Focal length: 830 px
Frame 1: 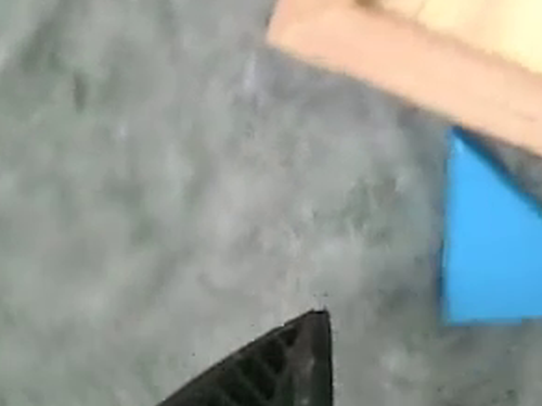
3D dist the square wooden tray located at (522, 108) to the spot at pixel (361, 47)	2.7 cm.
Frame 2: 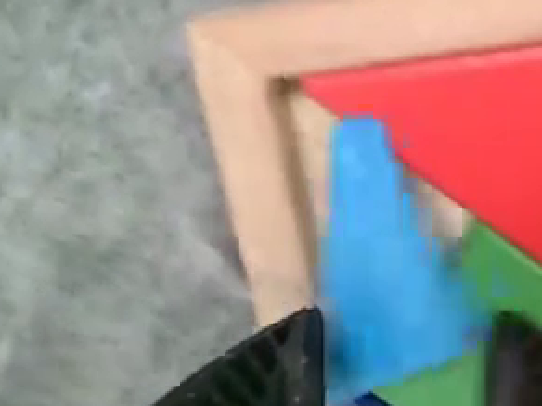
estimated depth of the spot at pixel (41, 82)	14.1 cm.
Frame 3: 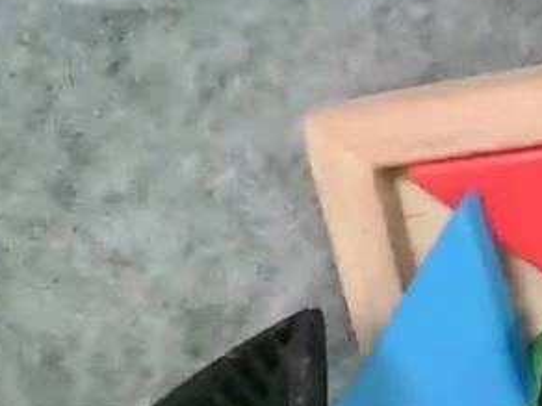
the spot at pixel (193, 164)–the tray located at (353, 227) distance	3.3 cm.
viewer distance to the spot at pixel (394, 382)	13.2 cm.
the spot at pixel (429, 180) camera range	12.5 cm.
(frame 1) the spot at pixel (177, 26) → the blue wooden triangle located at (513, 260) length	6.8 cm.
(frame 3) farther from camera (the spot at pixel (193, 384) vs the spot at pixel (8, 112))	The spot at pixel (8, 112).
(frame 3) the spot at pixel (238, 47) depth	13.9 cm.
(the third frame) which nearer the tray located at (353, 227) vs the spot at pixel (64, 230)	The tray located at (353, 227).
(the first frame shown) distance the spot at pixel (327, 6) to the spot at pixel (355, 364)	6.8 cm.
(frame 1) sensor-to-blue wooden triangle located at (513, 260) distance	14.1 cm.
